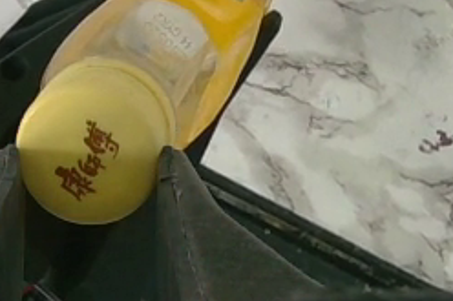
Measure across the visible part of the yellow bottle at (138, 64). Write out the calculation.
Real size ≈ 4.1 cm
Edge pixels: (85, 19), (208, 123)
Size in pixels = √((208 − 85)² + (123 − 19)²) = 161 px
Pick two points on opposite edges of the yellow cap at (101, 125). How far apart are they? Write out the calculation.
Real size ≈ 3.4 cm
Edge pixels: (56, 215), (131, 67)
Size in pixels = √((131 − 56)² + (215 − 67)²) = 166 px
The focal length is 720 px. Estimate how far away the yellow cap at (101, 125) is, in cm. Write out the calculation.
Depth = focal length × real size ÷ size in pixels = 720 × 3.4 ÷ 166 = 14.7 cm
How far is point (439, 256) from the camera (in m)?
0.417
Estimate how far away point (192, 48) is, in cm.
17.6
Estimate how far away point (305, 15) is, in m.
0.425
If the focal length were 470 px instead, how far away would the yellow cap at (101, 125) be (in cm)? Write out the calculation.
Depth = focal length × real size ÷ size in pixels = 470 × 3.4 ÷ 166 = 9.6 cm
